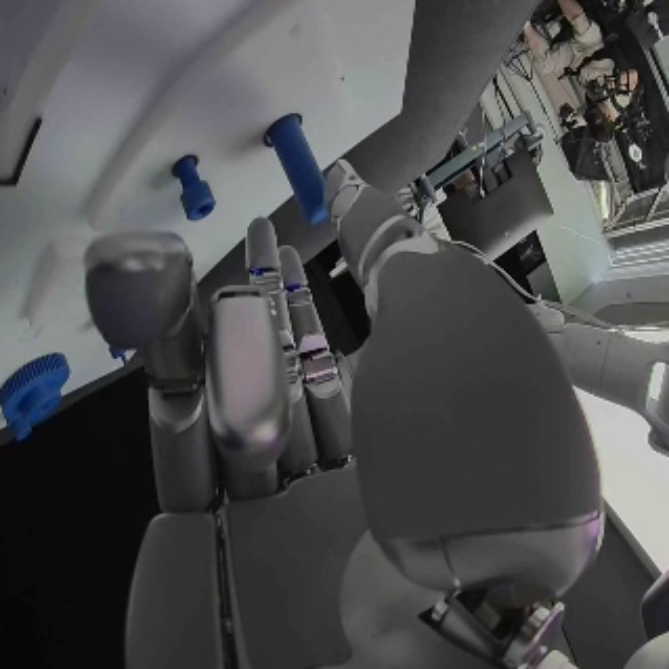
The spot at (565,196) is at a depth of 2212 mm.
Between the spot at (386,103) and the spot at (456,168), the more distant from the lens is the spot at (456,168).
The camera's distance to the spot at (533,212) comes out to 1181 mm.
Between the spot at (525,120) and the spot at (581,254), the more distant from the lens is the spot at (581,254).
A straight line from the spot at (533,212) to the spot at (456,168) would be 502 mm long.
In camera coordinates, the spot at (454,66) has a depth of 177 mm.
